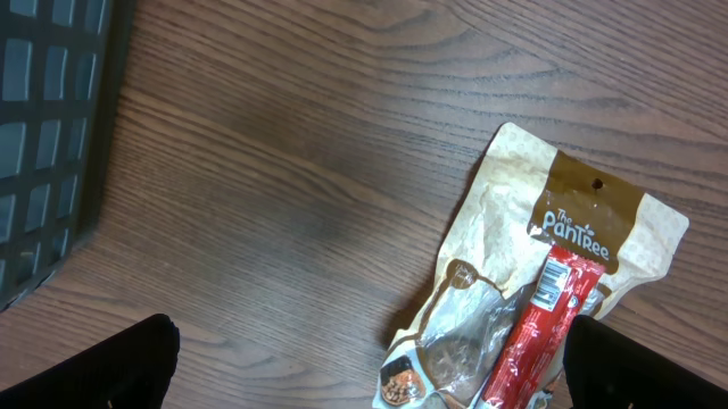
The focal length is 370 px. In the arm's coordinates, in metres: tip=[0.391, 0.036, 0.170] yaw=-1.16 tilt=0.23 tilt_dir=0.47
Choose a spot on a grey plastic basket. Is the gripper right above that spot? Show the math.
Grey plastic basket: pixel (64, 35)
Spot straight below the gripper: (368, 198)
Error right in the image ~ -0.150 m
Error up in the image ~ 0.095 m
Image right, in the arm's axes = (cos(yaw), sin(yaw)) = (cos(-1.16), sin(-1.16)) = (0.399, -0.917)
Image up, in the arm's axes = (-sin(yaw), cos(yaw)) = (0.917, 0.399)
Move = error right * image right + error up * image up = -0.150 * (0.399, -0.917) + 0.095 * (0.917, 0.399) = (0.027, 0.175) m
New position = tip + move = (0.391, 0.036) + (0.027, 0.175) = (0.418, 0.211) m
Length of the move = sqrt(0.027**2 + 0.175**2) = 0.177 m
Lined up (within 0.02 m)? 0.177 >= 0.02, so no
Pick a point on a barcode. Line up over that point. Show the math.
Barcode: pixel (554, 274)
Spot straight below the gripper: (368, 198)
Error right in the image ~ 0.127 m
Error up in the image ~ -0.046 m
Image right, in the arm's axes = (cos(yaw), sin(yaw)) = (cos(-1.16), sin(-1.16)) = (0.399, -0.917)
Image up, in the arm's axes = (-sin(yaw), cos(yaw)) = (0.917, 0.399)
Move = error right * image right + error up * image up = 0.127 * (0.399, -0.917) + (-0.046) * (0.917, 0.399) = (0.008, -0.135) m
New position = tip + move = (0.391, 0.036) + (0.008, -0.135) = (0.399, -0.099) m
Length of the move = sqrt(0.008**2 + (-0.135)**2) = 0.135 m
Lined up before moving (within 0.02 m)? 0.135 >= 0.02, so no
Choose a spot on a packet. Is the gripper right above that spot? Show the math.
Packet: pixel (544, 202)
Spot straight below the gripper: (368, 198)
Error right in the image ~ 0.119 m
Error up in the image ~ 0.001 m
Image right, in the arm's axes = (cos(yaw), sin(yaw)) = (cos(-1.16), sin(-1.16)) = (0.399, -0.917)
Image up, in the arm's axes = (-sin(yaw), cos(yaw)) = (0.917, 0.399)
Move = error right * image right + error up * image up = 0.119 * (0.399, -0.917) + 0.001 * (0.917, 0.399) = (0.048, -0.109) m
New position = tip + move = (0.391, 0.036) + (0.048, -0.109) = (0.439, -0.073) m
Length of the move = sqrt(0.048**2 + (-0.109)**2) = 0.119 m
Lined up (within 0.02 m)? 0.119 >= 0.02, so no
